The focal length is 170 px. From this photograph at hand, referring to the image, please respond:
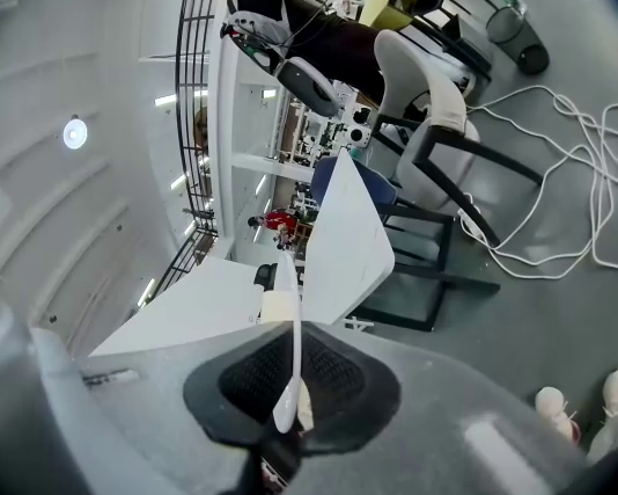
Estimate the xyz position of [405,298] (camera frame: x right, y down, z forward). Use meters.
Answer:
(0.628, 0.337, 1.060)

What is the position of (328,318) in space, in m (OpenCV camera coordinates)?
(0.054, 0.198, 0.477)

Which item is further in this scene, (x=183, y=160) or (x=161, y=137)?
(x=161, y=137)

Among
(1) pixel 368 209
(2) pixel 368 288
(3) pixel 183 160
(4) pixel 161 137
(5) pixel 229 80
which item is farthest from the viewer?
(4) pixel 161 137

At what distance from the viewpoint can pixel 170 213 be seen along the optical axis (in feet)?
15.949

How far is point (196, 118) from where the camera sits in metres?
2.588

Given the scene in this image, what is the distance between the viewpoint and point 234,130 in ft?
8.734

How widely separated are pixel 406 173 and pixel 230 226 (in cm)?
425.8

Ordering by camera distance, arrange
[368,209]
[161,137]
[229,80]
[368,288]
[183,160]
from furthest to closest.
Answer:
[161,137], [183,160], [229,80], [368,209], [368,288]

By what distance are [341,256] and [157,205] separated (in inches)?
220.33

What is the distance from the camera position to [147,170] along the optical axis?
10.423 feet

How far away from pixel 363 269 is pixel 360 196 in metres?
0.193

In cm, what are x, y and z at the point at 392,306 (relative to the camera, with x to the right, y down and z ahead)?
(57.9, 41.2, 113.8)

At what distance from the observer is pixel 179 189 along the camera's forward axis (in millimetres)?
5120

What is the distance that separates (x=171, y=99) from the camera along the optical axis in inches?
125.40

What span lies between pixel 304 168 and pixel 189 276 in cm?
261.8

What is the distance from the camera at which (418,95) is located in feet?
1.631

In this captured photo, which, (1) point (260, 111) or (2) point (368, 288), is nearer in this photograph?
(2) point (368, 288)

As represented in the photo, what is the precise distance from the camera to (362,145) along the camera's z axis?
2.340 metres

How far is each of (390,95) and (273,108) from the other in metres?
4.566

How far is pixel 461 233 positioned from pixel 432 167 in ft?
2.101

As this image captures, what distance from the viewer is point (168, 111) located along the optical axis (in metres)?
3.377

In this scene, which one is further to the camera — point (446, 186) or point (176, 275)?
point (176, 275)
